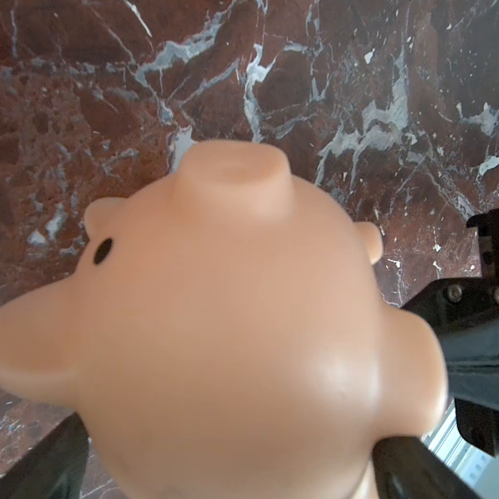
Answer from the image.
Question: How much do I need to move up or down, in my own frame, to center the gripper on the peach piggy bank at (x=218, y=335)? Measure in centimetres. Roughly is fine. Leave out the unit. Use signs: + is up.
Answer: 4

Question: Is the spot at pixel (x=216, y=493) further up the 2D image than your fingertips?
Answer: no

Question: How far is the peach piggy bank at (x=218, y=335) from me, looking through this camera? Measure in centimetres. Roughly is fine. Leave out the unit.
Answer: 7

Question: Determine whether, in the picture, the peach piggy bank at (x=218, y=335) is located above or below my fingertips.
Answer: above

